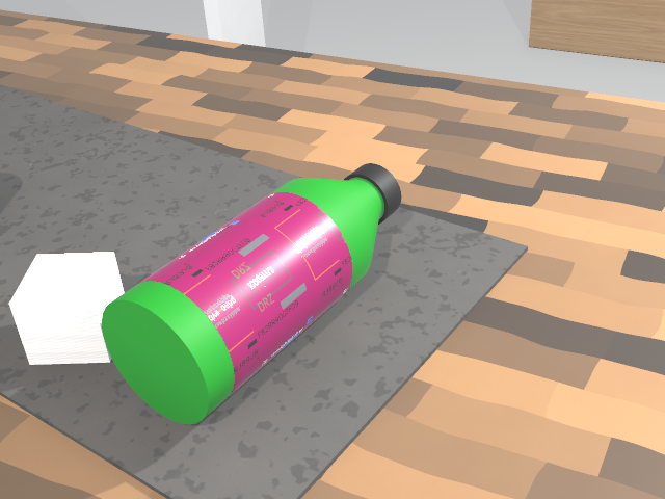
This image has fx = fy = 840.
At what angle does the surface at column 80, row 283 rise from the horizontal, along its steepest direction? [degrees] 0
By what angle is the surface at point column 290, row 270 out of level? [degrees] 54
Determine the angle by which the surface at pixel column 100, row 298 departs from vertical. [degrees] 1
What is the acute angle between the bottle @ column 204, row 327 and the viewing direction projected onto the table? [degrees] 38
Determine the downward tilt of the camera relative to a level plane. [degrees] 34
